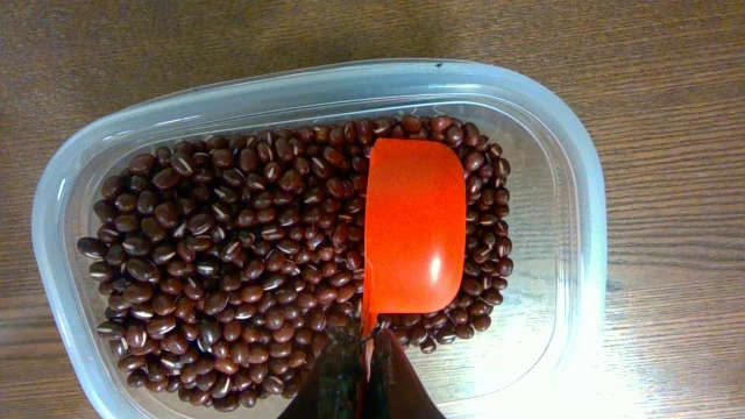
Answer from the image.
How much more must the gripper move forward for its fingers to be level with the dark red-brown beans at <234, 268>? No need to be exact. Approx. 3 cm.
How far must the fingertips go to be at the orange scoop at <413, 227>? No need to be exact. Approx. 4 cm.
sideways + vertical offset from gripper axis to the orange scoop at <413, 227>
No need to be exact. Right by 1 cm, up by 2 cm.
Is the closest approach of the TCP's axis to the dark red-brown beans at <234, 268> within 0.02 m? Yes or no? No.
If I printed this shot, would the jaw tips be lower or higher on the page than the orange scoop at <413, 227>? Lower.
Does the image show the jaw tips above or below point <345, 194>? Below.
